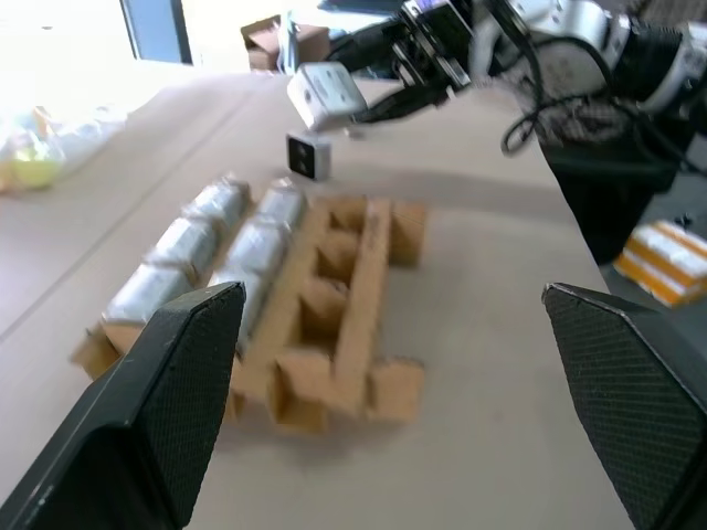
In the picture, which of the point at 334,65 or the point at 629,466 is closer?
the point at 629,466

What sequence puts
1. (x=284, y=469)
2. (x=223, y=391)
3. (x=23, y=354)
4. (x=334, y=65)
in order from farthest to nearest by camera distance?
(x=334, y=65)
(x=23, y=354)
(x=284, y=469)
(x=223, y=391)

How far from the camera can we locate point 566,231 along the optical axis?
34.6 centimetres

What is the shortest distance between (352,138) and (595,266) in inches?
11.38

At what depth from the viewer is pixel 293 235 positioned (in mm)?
280

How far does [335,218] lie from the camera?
31.0cm

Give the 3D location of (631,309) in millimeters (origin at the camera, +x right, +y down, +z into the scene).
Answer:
(48, 7, 74)

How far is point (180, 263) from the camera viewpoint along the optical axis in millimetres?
244

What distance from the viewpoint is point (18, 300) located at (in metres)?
0.273

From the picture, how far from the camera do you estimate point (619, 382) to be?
0.073 metres

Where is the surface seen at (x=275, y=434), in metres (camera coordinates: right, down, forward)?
(-0.038, 0.081, 0.211)

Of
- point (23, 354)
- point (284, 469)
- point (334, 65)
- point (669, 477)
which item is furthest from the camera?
point (334, 65)

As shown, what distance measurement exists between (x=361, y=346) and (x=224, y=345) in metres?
0.126

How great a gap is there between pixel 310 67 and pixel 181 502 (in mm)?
300

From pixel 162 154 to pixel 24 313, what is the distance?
0.228 meters

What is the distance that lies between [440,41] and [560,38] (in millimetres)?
93

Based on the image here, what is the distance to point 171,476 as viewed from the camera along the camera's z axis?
0.065 m

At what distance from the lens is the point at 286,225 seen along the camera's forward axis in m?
0.275

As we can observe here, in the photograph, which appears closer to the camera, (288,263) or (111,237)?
(288,263)

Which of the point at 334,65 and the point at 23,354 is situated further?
the point at 334,65

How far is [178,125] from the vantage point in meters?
0.496

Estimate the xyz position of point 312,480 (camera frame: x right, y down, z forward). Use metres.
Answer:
(-0.018, 0.095, 0.193)
